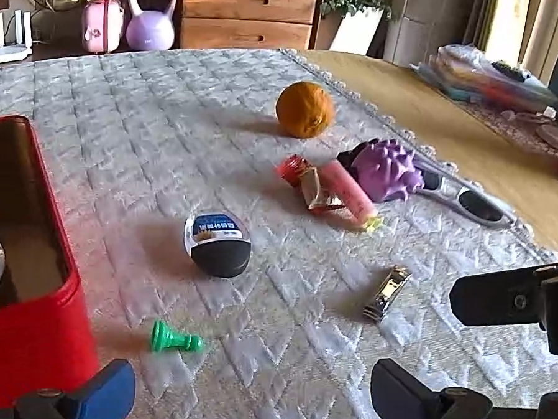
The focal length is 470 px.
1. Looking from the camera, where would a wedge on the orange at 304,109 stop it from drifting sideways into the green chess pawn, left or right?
Left
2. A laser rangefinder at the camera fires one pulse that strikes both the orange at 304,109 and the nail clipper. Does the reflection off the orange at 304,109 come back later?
Yes
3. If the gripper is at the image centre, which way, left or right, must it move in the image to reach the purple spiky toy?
Right
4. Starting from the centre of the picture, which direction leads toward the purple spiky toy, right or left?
Right
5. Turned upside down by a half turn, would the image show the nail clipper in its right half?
No
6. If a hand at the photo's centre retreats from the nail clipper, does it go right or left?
Left
